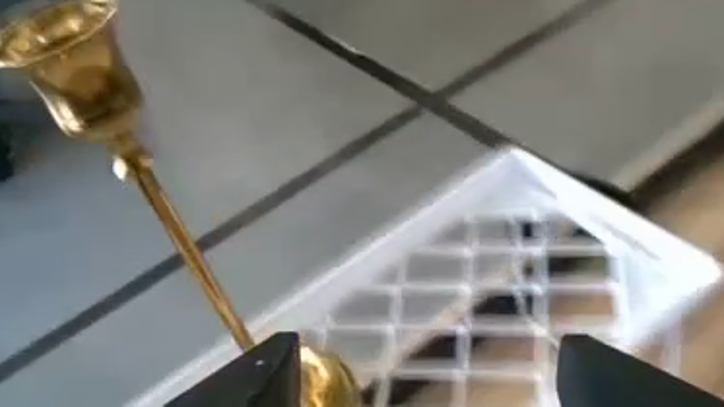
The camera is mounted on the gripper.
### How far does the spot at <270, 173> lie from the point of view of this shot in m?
2.15 metres

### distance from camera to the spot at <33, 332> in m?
1.87 metres

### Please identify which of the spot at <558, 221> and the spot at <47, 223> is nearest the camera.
the spot at <558, 221>

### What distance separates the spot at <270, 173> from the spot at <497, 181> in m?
1.83 metres

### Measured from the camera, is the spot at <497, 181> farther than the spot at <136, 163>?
yep

